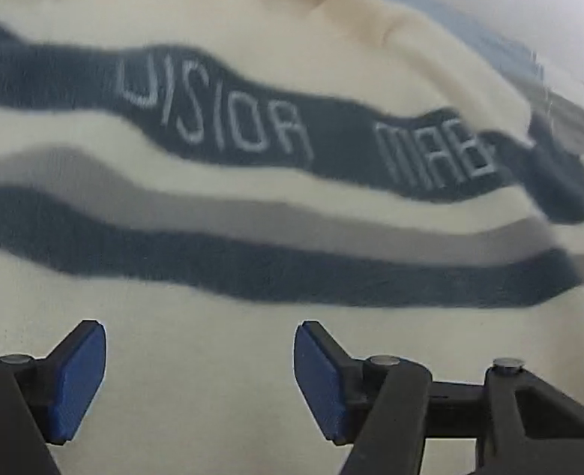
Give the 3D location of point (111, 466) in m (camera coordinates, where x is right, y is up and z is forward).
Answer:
(-0.056, -0.075, 0.168)

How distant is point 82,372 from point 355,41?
0.43m

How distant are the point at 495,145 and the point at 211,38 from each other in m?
0.23

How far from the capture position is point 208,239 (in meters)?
0.25

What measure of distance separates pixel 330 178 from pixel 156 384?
6.52 inches

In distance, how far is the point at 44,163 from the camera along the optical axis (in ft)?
0.76

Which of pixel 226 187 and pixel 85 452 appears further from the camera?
pixel 226 187

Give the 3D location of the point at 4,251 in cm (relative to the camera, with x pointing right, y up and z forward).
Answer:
(-10.7, -0.6, 19.5)

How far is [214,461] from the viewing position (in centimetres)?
18.5

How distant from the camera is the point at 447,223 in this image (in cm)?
33.4

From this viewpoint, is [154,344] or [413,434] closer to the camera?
[413,434]

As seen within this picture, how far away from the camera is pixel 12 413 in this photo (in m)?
0.08

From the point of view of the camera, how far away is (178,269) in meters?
0.23

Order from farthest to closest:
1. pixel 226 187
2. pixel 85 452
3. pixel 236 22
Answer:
pixel 236 22 > pixel 226 187 > pixel 85 452

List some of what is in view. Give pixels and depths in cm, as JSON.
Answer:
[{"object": "large cream sweater", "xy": [203, 258], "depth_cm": 23.9}]

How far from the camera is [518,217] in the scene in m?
0.35

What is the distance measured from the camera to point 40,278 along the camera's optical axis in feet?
0.64

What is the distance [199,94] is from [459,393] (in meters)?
0.24
